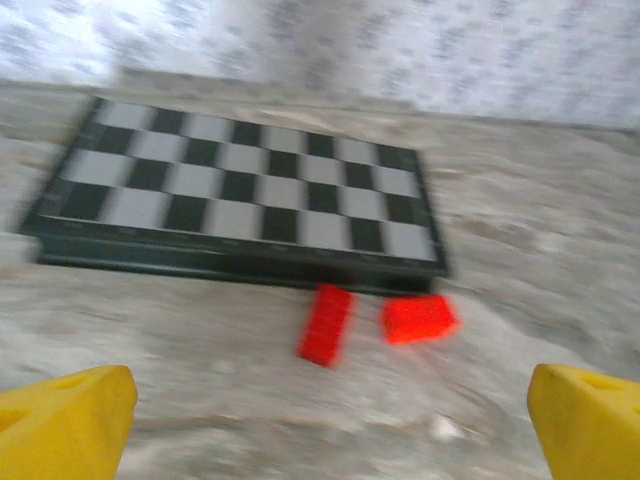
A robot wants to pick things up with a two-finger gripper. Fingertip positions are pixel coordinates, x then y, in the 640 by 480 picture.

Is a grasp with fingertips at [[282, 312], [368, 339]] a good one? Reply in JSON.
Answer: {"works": true}

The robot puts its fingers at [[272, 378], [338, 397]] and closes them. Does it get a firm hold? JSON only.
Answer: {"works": false, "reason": "misses"}

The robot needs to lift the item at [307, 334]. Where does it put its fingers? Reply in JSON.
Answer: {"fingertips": [[296, 317], [354, 338]]}

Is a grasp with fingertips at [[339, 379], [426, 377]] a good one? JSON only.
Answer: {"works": false, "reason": "misses"}

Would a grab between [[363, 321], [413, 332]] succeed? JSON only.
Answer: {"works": false, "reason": "finger_hits_object"}

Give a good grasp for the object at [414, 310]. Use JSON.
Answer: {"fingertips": [[370, 314], [457, 338]]}

